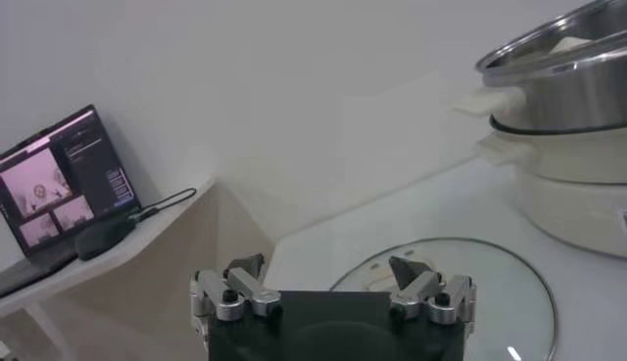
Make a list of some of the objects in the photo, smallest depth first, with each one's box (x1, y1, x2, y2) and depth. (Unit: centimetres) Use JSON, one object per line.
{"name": "white electric steamer pot", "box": [455, 0, 627, 257], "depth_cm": 29.2}
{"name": "glass pot lid", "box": [331, 238, 558, 361], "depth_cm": 31.1}
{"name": "black laptop", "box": [0, 106, 140, 297], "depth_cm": 76.1}

